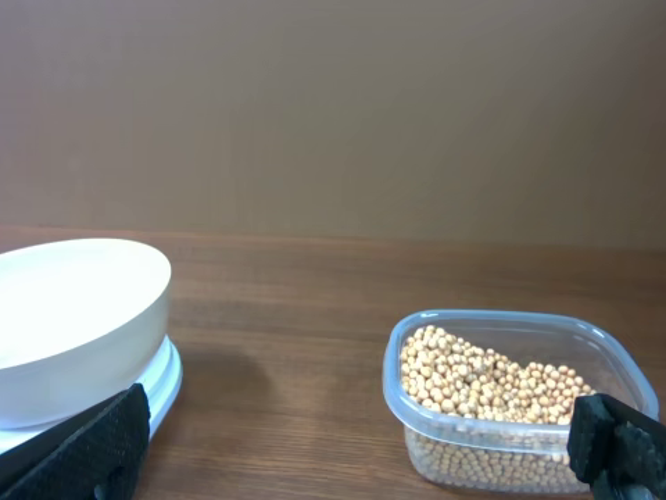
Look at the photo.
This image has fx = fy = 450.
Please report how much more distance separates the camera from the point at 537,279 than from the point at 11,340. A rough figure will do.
About 15 cm.

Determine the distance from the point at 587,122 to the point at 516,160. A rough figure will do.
About 9 cm.

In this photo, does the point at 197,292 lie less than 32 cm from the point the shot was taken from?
No.

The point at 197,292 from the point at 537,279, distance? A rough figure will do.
About 39 cm.

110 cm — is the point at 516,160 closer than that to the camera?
Yes.

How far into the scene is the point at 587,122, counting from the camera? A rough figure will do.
About 53 cm.

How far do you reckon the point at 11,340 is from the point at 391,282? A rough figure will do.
About 36 cm.

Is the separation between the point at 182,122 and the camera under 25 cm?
No.

